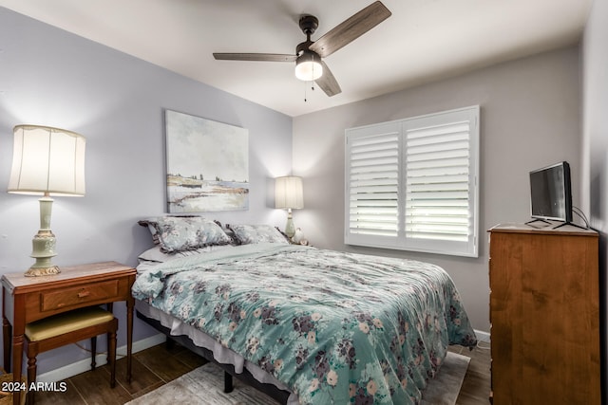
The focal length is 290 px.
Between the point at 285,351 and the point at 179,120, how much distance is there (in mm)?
2475

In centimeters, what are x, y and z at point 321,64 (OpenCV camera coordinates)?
(13, -99, 208)

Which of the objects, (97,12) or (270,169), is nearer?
(97,12)

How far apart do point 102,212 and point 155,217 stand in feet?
1.34

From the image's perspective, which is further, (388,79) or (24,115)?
(388,79)

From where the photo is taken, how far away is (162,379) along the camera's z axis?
6.99ft

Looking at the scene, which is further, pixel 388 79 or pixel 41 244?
pixel 388 79

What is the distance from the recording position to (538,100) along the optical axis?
2.57 meters

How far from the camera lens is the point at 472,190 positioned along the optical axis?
2.83 meters

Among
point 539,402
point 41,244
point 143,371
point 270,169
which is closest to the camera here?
point 539,402

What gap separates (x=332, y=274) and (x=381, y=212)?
1.67 meters

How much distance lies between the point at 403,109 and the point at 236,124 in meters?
1.97

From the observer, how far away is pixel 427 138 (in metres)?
3.10

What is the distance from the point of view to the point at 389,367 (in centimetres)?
129

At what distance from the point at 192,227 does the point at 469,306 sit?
9.19 feet

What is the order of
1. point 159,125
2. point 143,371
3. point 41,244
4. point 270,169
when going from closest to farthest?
point 41,244
point 143,371
point 159,125
point 270,169

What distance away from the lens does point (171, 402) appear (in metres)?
1.87

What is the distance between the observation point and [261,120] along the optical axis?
3.89 metres

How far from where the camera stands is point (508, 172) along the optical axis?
2701mm

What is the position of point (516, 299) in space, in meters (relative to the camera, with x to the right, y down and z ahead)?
(1.16, 0.53, 1.59)

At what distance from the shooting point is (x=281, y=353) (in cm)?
131

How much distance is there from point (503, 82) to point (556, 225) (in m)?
1.57

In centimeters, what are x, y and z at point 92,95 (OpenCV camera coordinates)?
(-172, -87, 237)
